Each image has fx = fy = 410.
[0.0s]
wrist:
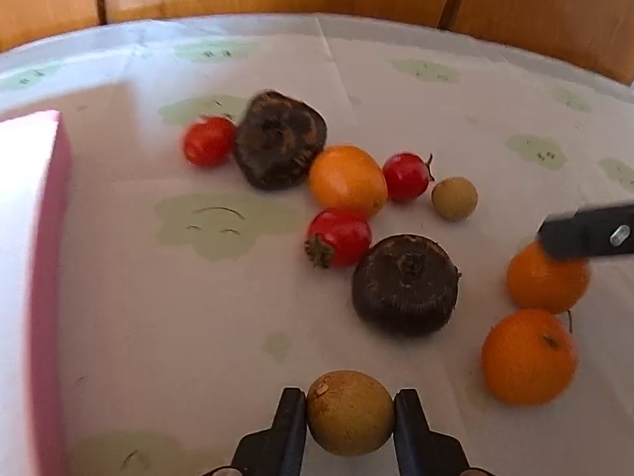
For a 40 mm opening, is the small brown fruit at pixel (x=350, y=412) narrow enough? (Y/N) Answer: Y
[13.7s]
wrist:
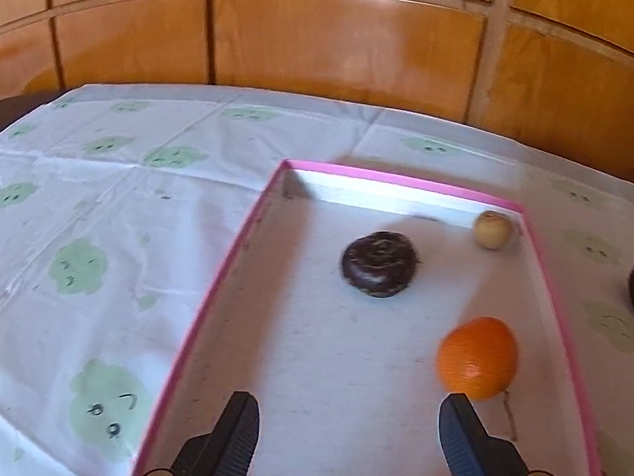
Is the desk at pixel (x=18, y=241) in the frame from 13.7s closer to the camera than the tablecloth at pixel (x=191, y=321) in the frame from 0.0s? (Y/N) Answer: N
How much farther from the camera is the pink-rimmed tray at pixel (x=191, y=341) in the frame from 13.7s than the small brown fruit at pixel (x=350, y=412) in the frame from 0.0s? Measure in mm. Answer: 70 mm
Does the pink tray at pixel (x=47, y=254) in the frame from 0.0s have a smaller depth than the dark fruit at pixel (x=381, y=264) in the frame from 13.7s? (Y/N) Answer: Y
